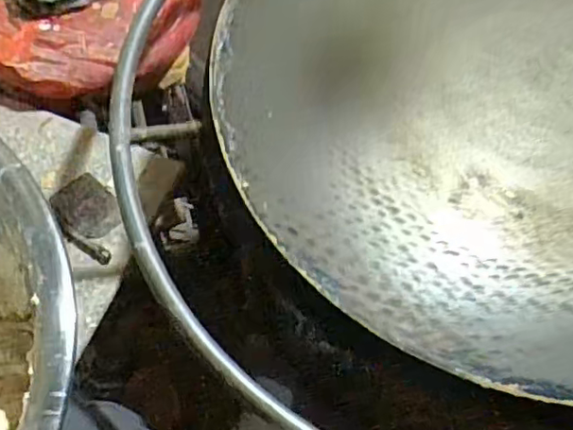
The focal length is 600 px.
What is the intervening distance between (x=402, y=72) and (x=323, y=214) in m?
0.19

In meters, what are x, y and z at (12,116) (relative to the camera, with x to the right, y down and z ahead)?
(-0.354, -0.121, 0.789)

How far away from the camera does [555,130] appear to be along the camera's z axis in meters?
0.56

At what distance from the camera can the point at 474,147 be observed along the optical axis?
21.95 inches

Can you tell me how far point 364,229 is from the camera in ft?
1.67

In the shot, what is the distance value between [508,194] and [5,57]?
2.031 ft

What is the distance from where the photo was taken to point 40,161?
30.32 inches

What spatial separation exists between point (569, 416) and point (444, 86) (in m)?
0.34

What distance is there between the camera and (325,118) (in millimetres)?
575

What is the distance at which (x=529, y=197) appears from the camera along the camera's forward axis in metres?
0.53

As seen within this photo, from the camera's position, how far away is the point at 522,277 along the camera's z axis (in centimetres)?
49.2

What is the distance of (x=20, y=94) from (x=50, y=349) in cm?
50.4

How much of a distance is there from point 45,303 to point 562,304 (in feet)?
1.40

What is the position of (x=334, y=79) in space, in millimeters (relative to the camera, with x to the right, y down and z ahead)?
(46, -126, 607)

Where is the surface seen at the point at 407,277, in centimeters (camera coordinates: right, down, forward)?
(9.9, 5.4, 48.9)

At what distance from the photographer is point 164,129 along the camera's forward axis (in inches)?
22.91

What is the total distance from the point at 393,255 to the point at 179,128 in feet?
0.77

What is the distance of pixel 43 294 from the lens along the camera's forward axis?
0.50m
